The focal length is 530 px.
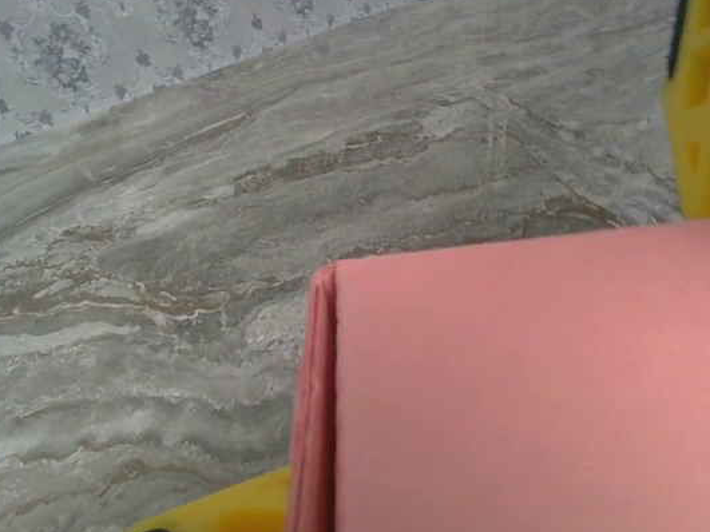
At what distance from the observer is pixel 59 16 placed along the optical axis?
0.406 m

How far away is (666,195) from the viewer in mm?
236

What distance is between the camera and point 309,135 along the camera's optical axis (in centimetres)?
33.2

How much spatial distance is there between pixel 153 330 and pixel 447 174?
0.161 metres

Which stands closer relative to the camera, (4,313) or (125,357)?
(125,357)

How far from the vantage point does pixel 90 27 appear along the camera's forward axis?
421 mm

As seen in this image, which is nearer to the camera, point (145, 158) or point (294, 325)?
point (294, 325)

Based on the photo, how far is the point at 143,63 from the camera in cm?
45.6

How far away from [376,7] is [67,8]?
31.7cm

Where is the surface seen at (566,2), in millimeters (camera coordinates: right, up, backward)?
(207, 258, -508)

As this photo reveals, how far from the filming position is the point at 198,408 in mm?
174

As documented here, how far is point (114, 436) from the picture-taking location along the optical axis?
170 mm

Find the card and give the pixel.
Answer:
[556,416]

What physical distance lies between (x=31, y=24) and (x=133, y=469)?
1.237ft

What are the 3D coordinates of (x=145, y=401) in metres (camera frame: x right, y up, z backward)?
(-0.071, -0.046, -0.179)

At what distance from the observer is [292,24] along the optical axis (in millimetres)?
533

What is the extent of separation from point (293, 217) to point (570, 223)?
0.422 ft

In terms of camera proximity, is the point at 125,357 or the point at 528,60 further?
the point at 528,60
